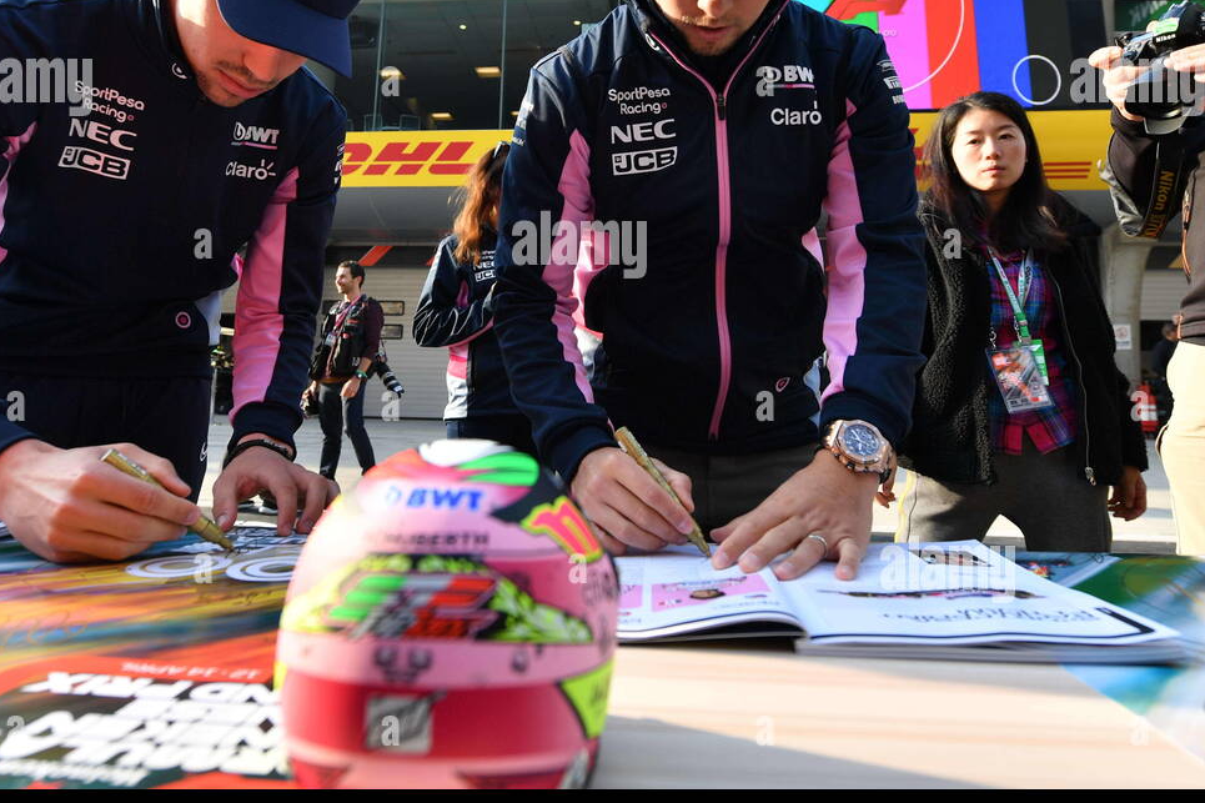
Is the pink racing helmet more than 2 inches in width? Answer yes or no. Yes
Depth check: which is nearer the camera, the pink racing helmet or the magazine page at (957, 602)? The pink racing helmet
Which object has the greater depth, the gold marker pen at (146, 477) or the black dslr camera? The black dslr camera
